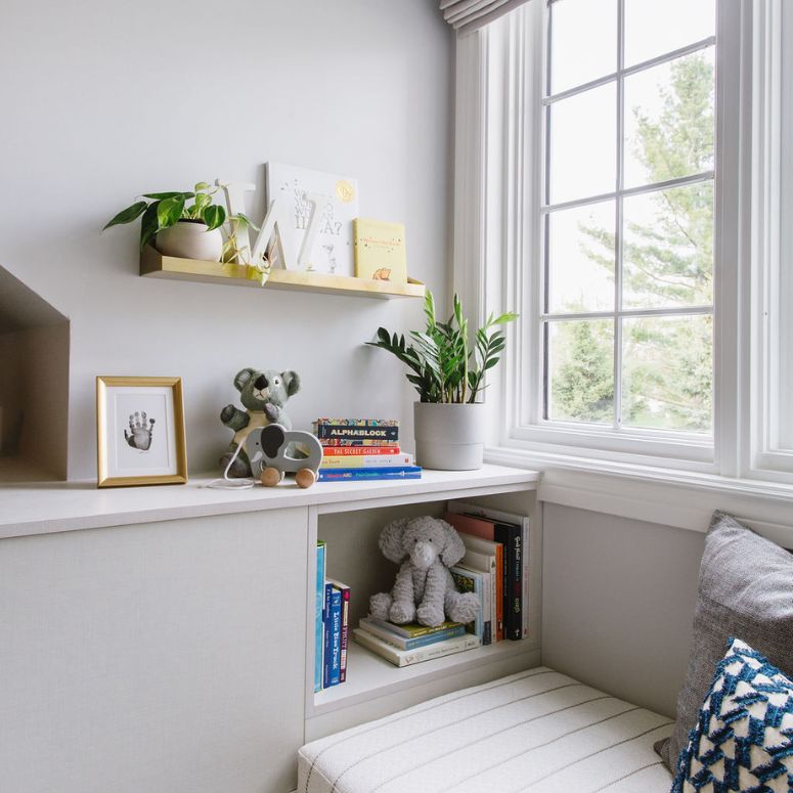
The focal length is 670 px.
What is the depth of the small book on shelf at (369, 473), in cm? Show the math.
Opposite edges: (319, 476), (422, 472)
True size ≈ 24.3 cm
Size in pixels = sqrt((422 - 319)^2 + (476 - 472)^2) = 103 px
Distance = focal length * true size / size in pixels = 670 * 24.3 / 103 = 158.1 cm
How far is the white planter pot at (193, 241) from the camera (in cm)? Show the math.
Opposite edges: (155, 237), (223, 245)
True size ≈ 14.9 cm
Size in pixels = sqrt((223 - 155)^2 + (245 - 237)^2) = 68 px
Distance = focal length * true size / size in pixels = 670 * 14.9 / 68 = 146.8 cm
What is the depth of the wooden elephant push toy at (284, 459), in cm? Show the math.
Opposite edges: (245, 450), (323, 450)
True size ≈ 17.2 cm
Size in pixels = 323 - 245 = 78 px
Distance = focal length * true size / size in pixels = 670 * 17.2 / 78 = 147.7 cm
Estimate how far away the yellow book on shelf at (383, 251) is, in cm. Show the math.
Opposite edges: (380, 221), (380, 281)
True size ≈ 16.8 cm
Size in pixels = 281 - 221 = 60 px
Distance = focal length * true size / size in pixels = 670 * 16.8 / 60 = 187.6 cm
